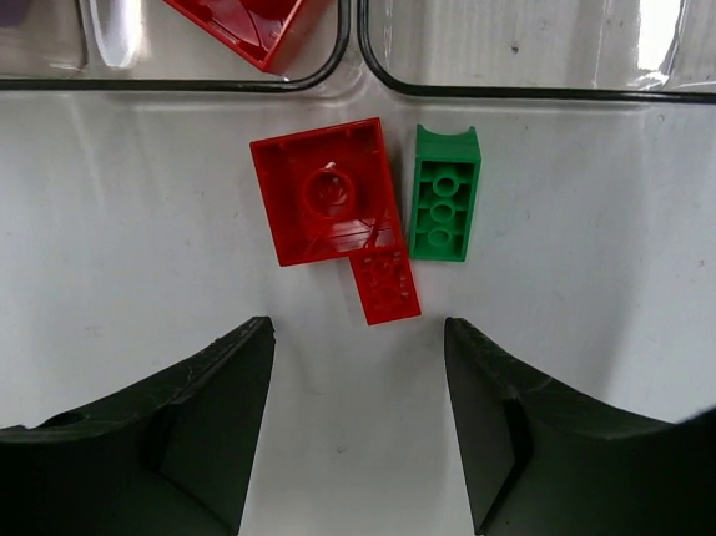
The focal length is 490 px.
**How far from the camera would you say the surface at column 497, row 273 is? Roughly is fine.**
14cm

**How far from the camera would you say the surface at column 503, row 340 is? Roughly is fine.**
15cm

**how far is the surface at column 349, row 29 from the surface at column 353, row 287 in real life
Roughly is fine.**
7cm

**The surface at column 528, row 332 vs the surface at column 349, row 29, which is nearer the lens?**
the surface at column 349, row 29

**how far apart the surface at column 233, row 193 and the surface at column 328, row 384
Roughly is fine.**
7cm

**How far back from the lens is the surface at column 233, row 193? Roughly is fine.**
14cm

